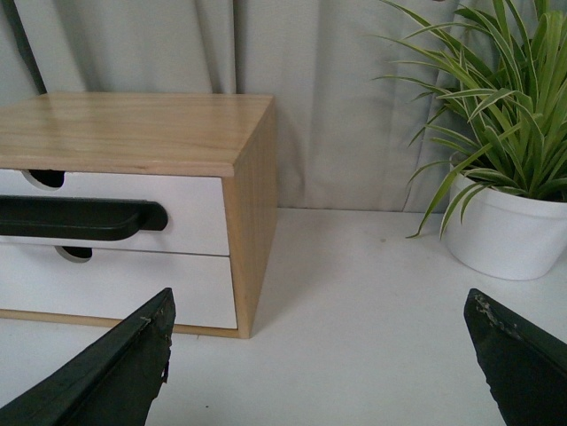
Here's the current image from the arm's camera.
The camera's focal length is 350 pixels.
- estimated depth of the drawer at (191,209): 305 mm
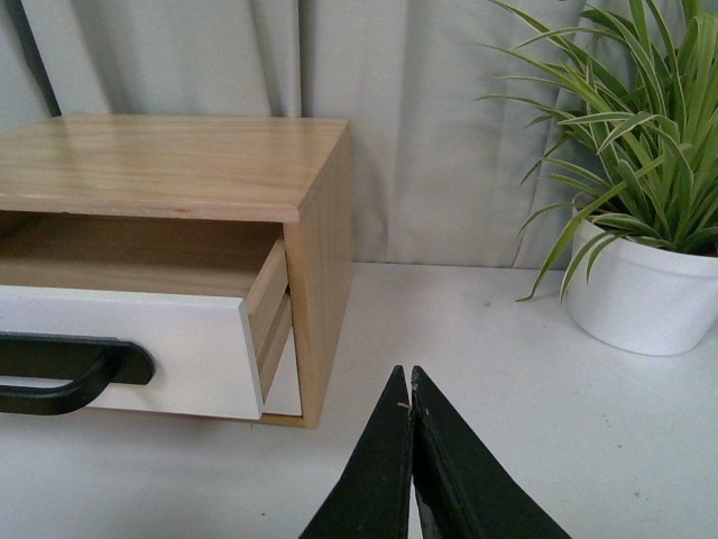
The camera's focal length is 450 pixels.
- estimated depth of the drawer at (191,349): 228 mm
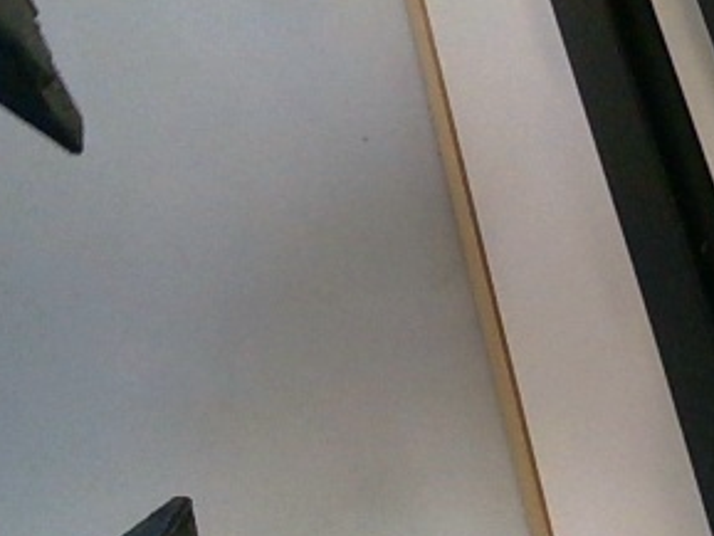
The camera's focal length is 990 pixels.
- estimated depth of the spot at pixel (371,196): 289 mm
